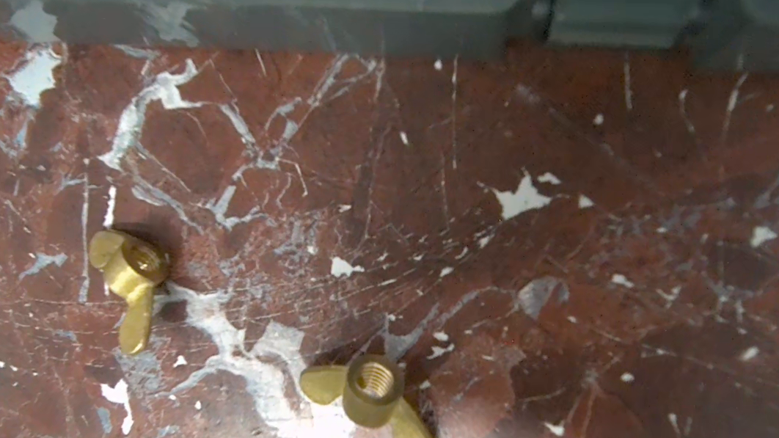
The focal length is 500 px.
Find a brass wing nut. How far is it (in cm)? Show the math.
Location: (369, 384)
Edges: (360, 425), (396, 365)
Apparent size = √((396 - 360)² + (425 - 365)²) = 70 px
True size ≈ 1.7 cm
Distance from the camera = focal length × true size / apparent size = 500 × 1.7 / 70 = 12.1 cm
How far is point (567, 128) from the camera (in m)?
0.118
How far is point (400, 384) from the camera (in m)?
0.126
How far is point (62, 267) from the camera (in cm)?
16.5
